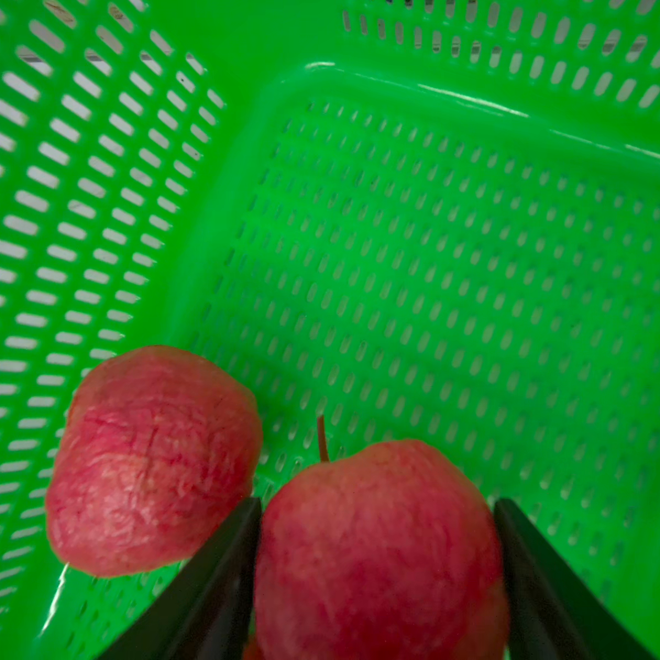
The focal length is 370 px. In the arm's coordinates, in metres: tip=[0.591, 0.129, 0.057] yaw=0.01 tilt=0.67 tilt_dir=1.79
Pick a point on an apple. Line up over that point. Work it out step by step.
Apple: at (375, 549)
Going straight down, the gripper lands at: (379, 527)
Offset right in the picture ≈ 0.003 m
Offset up in the picture ≈ 0.005 m, ignoring height (the point only appears below the landing spot because of the viewpoint)
Picture right, in the arm's axes = (cos(yaw), sin(yaw)) = (cos(0.01), sin(0.01)) = (1.000, 0.010)
Picture up, in the arm's axes = (-sin(yaw), cos(yaw)) = (-0.010, 1.000)
Move = offset right · picture right + offset up · picture up = 0.003 · (1.000, 0.010) + 0.005 · (-0.010, 1.000) = (0.003, 0.005) m
Target = tip + move = (0.591, 0.129) + (0.003, 0.005) = (0.594, 0.134) m
Distance to move = √(0.003² + 0.005²) = 0.006 m
Already lined up (within 0.02 m)? 0.006 < 0.02, so yes
